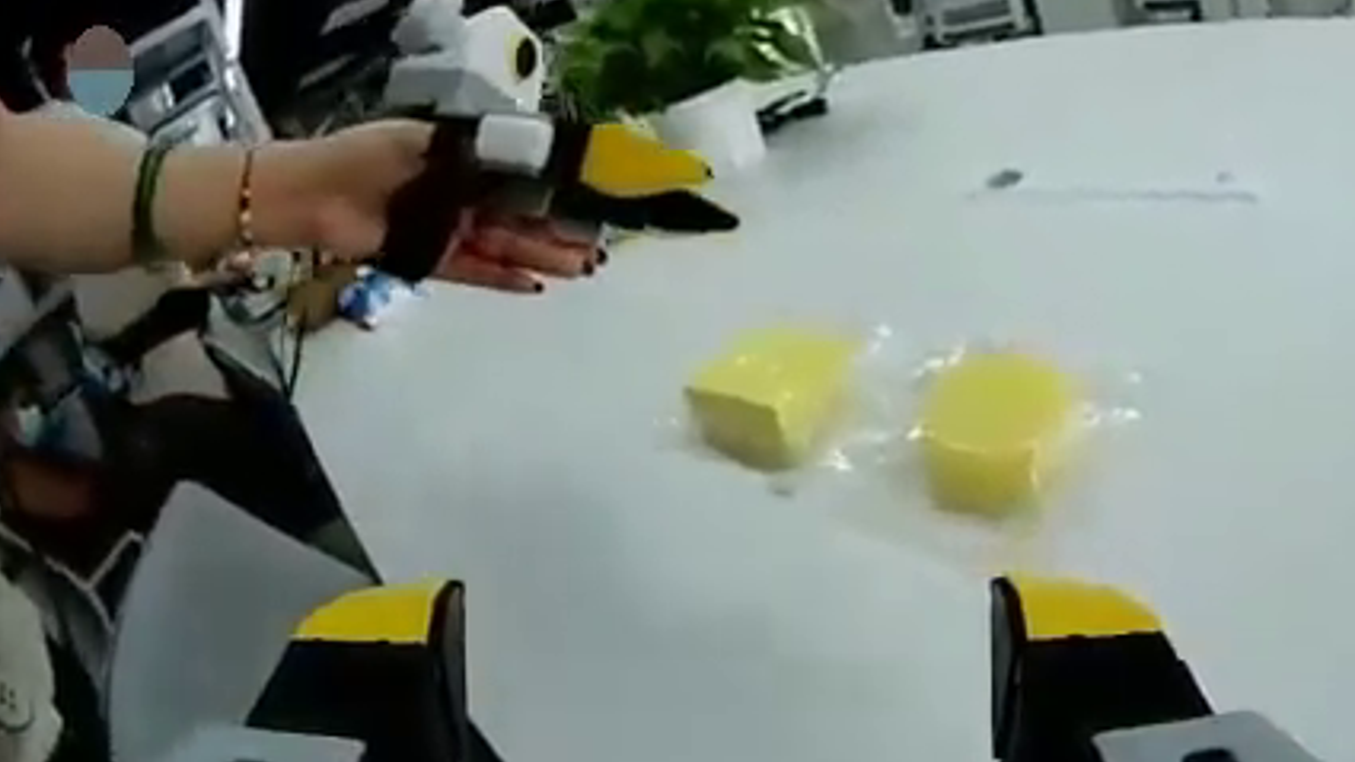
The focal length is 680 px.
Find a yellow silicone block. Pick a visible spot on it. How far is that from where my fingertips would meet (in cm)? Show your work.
Where the fingertips would meet: pixel (780, 569), depth ≈ 12.8 cm
Yellow silicone block: pixel (766, 396), depth ≈ 38.4 cm
Forward = object depth − fingertip depth = 38.4 − 12.8 = 25.6 cm
Right of the fingertips ≈ 1.3 cm
Down from the fingertips ≈ 0.3 cm
Distance = √(forward² + right² + down²) = √(25.6² + 1.3² + 0.3²) = 25.6 cm
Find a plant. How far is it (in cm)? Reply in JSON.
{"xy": [690, 30], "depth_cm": 83.2}
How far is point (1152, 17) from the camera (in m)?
2.428
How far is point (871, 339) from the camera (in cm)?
46.3
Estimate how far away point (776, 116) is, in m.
1.064
